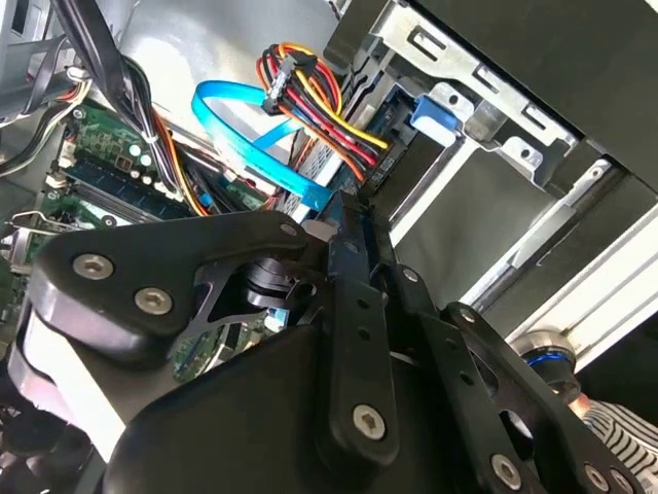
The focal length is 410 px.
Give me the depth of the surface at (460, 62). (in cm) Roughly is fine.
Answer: 13
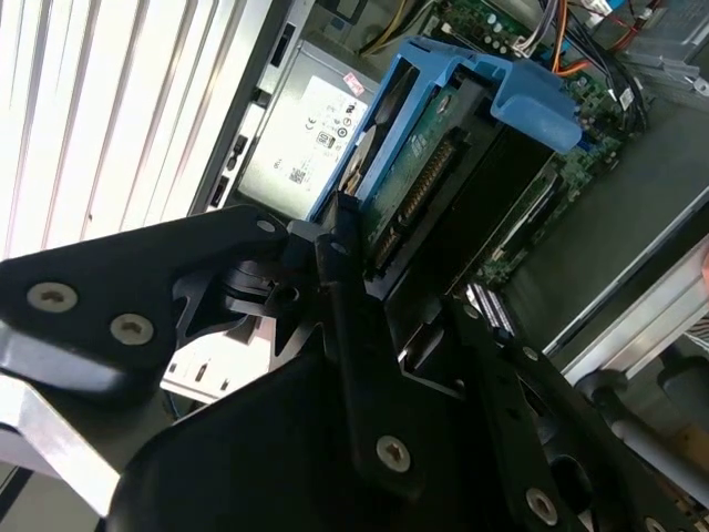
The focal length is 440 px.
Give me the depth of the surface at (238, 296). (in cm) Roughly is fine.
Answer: 11
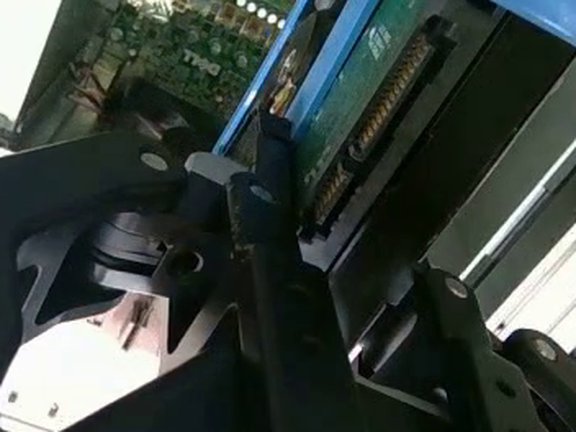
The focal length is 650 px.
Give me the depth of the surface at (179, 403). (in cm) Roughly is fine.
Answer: 7
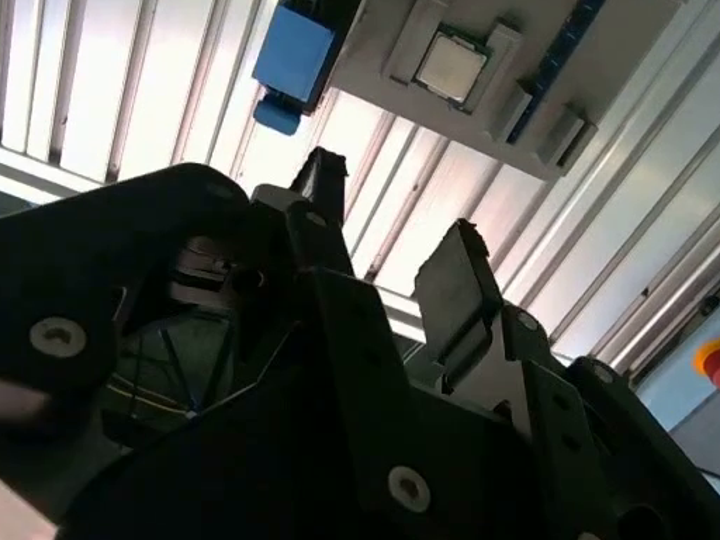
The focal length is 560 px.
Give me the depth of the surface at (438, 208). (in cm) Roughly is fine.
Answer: 40
